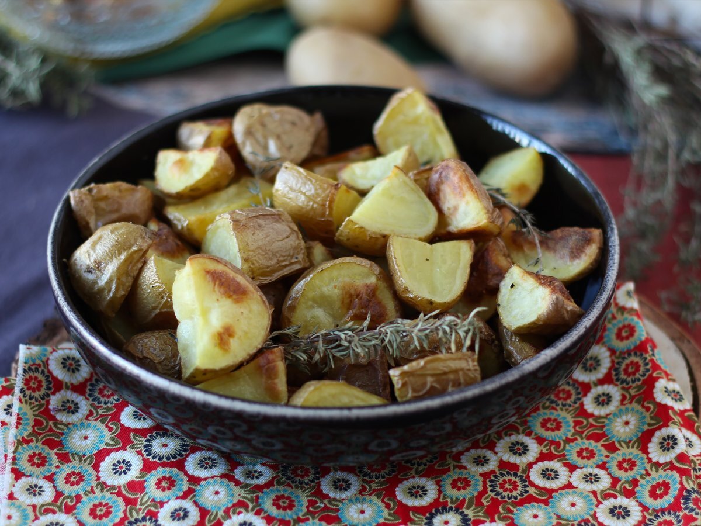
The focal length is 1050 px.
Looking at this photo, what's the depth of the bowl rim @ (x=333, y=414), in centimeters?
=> 35.9 cm
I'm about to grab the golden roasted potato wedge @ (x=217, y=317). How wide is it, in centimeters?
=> 3.4 cm
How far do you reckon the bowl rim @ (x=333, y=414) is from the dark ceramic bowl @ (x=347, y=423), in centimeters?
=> 0.6 cm
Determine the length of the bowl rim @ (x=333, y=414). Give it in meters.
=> 0.205 m
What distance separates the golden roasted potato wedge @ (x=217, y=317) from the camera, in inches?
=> 15.1 in
